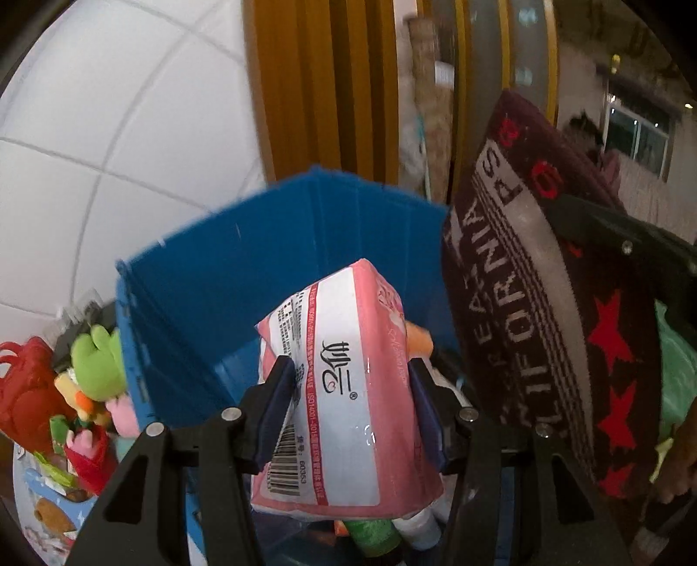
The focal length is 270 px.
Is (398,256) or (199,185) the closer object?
(398,256)

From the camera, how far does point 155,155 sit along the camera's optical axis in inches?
18.64

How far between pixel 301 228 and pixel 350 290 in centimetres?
44.5

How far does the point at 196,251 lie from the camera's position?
15.37 inches

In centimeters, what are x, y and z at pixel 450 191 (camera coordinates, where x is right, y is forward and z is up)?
(52.3, 121.2, 51.7)

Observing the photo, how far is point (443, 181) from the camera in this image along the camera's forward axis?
1050mm

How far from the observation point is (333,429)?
8.4 cm

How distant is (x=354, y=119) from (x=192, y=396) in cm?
78.9

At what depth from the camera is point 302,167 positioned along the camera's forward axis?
2.250ft

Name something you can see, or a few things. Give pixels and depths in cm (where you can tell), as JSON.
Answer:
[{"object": "red handbag", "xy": [21, 392]}, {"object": "green plush toy", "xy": [96, 361]}, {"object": "pink tissue pack", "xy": [343, 392], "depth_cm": 8.9}, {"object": "open blue bin", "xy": [244, 278], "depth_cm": 47.8}]

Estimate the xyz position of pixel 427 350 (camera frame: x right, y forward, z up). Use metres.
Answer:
(0.122, 0.388, -0.085)

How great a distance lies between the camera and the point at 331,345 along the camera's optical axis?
100 millimetres

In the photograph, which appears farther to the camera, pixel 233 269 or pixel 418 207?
pixel 233 269

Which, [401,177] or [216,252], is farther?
[401,177]

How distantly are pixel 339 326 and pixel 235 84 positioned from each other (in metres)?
0.767

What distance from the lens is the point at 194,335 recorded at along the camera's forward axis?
0.442m

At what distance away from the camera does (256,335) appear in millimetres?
552

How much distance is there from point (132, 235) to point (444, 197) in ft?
3.990
